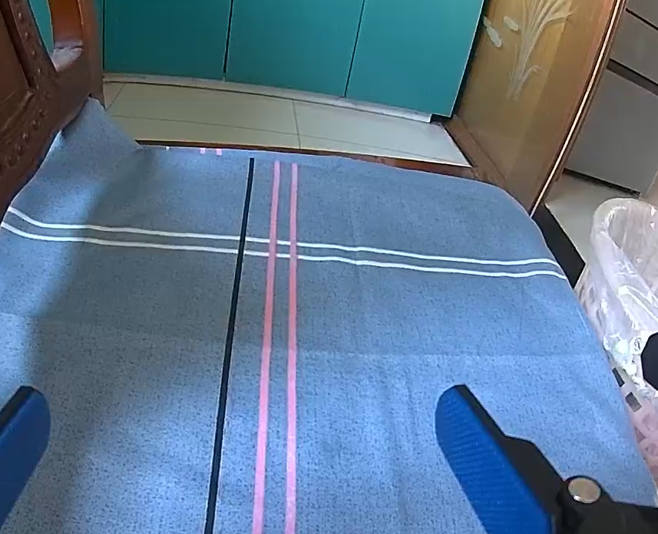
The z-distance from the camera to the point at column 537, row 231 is 40.6 cm.
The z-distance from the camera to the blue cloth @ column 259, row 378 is 24.1 cm.
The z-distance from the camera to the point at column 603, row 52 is 91.5 cm.
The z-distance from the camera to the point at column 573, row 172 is 175.6 cm.
